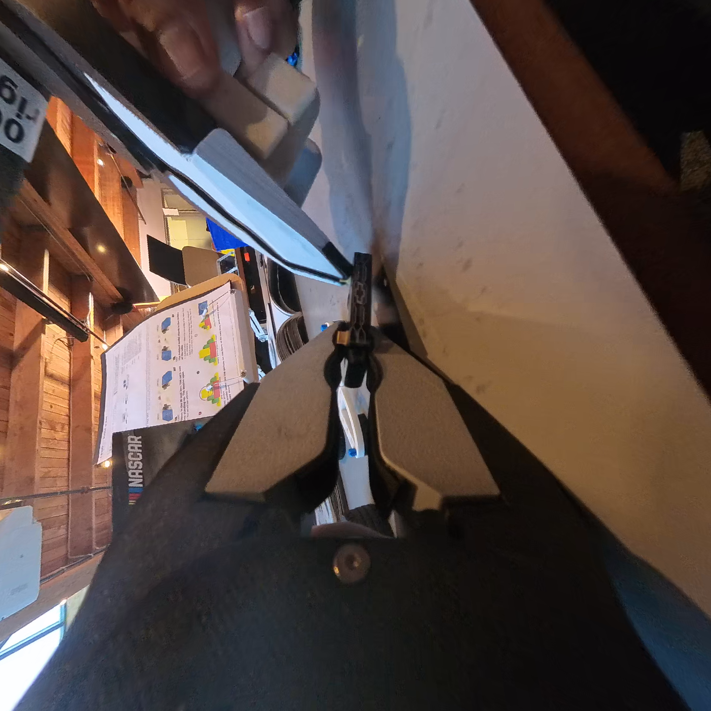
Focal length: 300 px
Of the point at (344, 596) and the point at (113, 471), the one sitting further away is the point at (113, 471).
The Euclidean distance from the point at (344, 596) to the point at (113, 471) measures fifty-one centimetres.
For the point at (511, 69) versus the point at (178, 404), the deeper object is the point at (178, 404).
